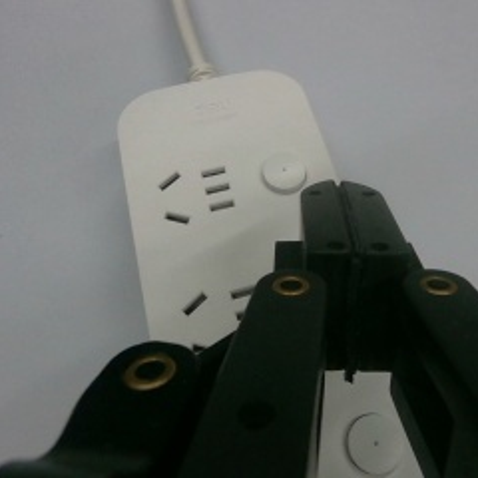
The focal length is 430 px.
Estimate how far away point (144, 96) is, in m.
0.15
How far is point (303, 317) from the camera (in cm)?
6.8
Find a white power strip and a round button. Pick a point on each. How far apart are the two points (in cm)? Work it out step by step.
White power strip: at (204, 210), depth ≈ 13.5 cm
Round button: at (283, 172), depth ≈ 13.9 cm
Gap across the image ≈ 2.8 cm
Depth gap = 13.9 − 13.5 = 0.4 cm
Total distance = √(gap across the image² + depth gap²) = √(2.8² + 0.4²) = 2.8 cm
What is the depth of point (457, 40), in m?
0.22
